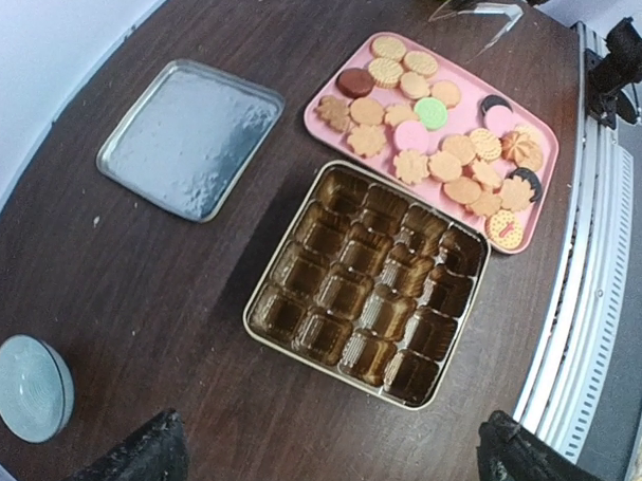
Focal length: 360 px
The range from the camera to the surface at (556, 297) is 364 millimeters.
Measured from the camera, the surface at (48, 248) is 352 millimeters away.
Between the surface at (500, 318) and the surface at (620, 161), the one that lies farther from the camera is the surface at (620, 161).
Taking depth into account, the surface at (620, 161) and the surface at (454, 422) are 487 millimeters apart.
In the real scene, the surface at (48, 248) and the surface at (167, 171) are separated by 185 millimeters, point to point.
